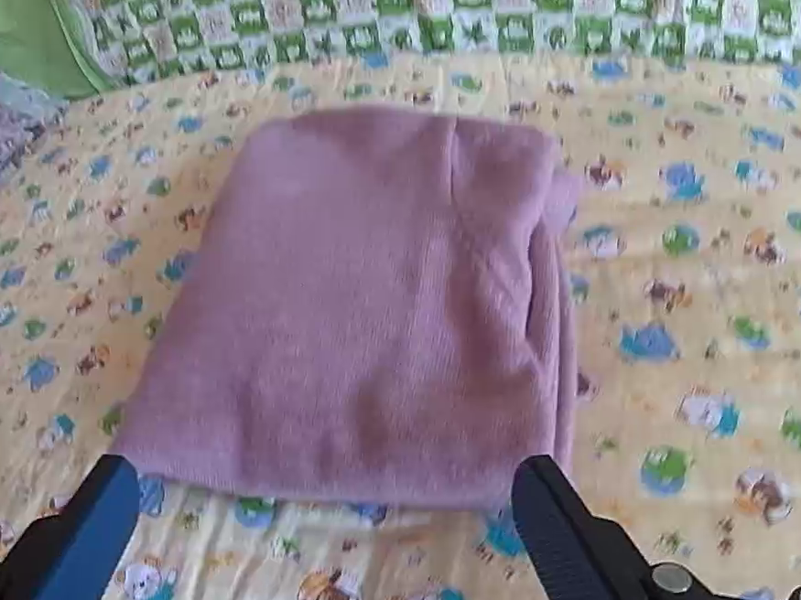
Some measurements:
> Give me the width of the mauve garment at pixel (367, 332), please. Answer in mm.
around 219 mm
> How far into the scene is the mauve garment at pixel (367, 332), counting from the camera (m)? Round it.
around 0.28 m
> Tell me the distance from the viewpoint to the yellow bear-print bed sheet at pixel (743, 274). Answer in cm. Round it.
around 29 cm
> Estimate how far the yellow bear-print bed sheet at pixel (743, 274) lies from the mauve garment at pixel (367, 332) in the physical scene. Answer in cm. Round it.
around 25 cm
